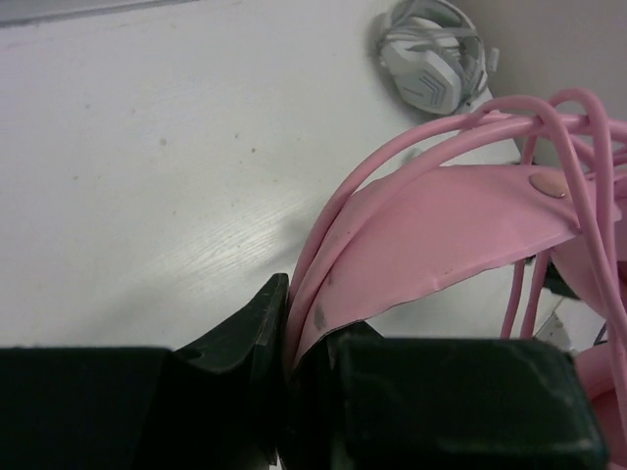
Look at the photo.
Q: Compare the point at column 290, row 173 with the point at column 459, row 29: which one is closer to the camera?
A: I'd say the point at column 290, row 173.
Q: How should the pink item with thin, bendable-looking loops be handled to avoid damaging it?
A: Gently, without squeezing hard
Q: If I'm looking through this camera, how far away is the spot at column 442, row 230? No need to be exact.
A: Looks like 9 cm.
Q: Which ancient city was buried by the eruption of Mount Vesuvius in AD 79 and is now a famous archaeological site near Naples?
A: The city was Pompeii.
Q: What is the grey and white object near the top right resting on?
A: The pale, flat surface
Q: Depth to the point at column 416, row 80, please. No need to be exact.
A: Close to 57 cm.
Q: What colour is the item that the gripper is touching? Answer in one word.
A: Pink
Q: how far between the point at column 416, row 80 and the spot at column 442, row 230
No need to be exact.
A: Close to 54 cm.
